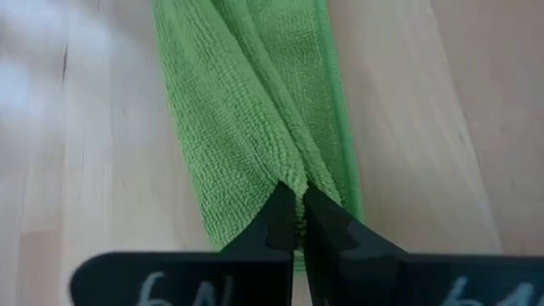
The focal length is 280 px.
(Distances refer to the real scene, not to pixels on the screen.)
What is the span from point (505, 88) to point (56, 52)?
0.268m

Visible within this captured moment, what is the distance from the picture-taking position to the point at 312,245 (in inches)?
3.24

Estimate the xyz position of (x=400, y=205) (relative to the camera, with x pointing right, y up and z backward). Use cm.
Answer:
(4.9, -2.0, -10.4)

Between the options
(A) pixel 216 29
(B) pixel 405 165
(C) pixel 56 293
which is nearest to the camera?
(B) pixel 405 165

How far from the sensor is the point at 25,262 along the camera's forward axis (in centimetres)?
18.4

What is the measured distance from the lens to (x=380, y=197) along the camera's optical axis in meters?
0.107

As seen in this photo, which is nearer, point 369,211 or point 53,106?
point 369,211

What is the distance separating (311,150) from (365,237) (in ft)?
0.174

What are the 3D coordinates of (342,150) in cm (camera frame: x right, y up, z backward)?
(3.0, 0.1, -11.4)

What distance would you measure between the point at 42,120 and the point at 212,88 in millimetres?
152

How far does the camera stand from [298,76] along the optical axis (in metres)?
0.127

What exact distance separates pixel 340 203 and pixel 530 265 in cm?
7.3

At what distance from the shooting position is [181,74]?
0.144 m

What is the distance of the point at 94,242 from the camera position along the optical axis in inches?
6.40

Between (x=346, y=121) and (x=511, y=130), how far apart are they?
5.6cm

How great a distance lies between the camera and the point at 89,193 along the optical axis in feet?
0.558

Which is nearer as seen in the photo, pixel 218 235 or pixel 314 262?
pixel 314 262

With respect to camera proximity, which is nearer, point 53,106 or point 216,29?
point 216,29

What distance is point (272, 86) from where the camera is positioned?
0.410ft

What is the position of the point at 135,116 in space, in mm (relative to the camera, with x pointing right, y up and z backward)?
(-81, 22, -163)

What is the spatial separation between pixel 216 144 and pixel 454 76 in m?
0.103

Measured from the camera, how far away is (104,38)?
0.185 metres

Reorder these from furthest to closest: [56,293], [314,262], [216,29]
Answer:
[56,293]
[216,29]
[314,262]
